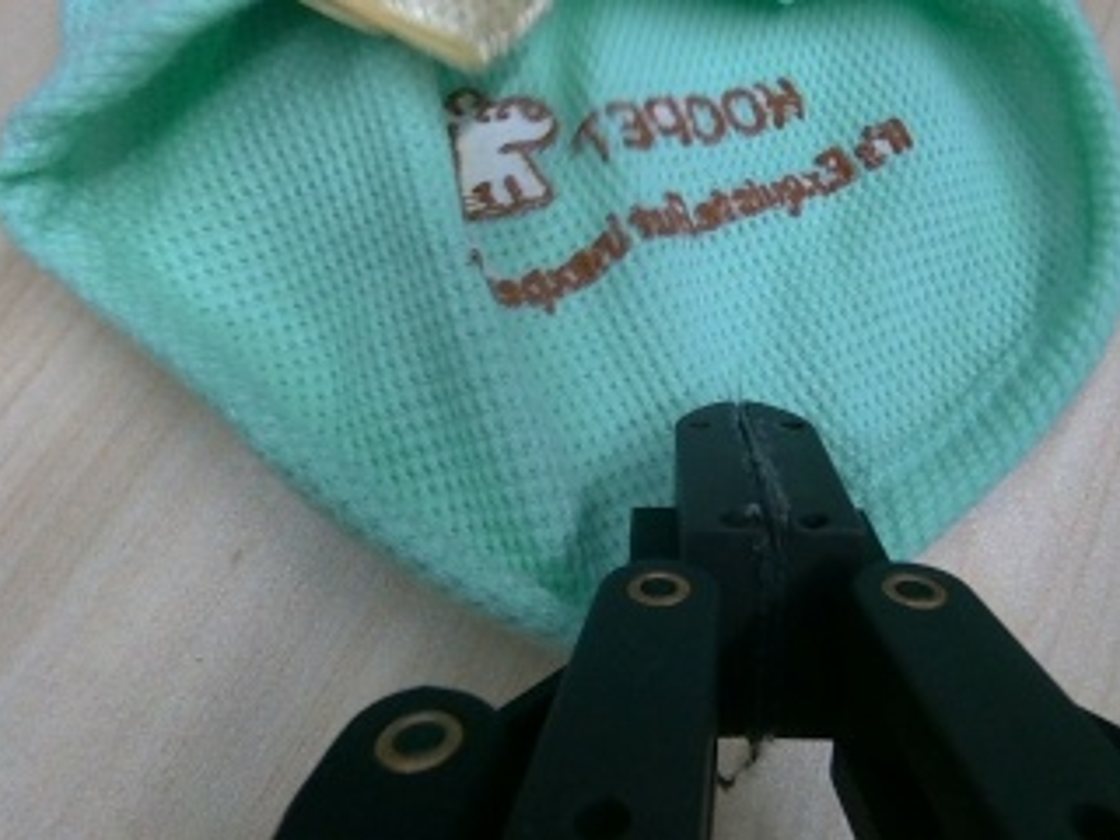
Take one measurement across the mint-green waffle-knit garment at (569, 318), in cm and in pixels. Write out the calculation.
True size ≈ 14.1 cm
Edge pixels: (106, 318), (1114, 318)
Apparent size = 1114 - 106 = 1008 px
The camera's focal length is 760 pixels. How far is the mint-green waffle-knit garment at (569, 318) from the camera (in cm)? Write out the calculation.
Depth = focal length * true size / apparent size = 760 * 14.1 / 1008 = 10.6 cm
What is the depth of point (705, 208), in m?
0.11
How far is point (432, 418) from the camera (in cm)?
9.1
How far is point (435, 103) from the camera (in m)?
0.10
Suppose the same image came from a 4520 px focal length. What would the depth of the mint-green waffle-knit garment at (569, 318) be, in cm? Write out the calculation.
Depth = focal length * true size / apparent size = 4520 * 14.1 / 1008 = 63.2 cm
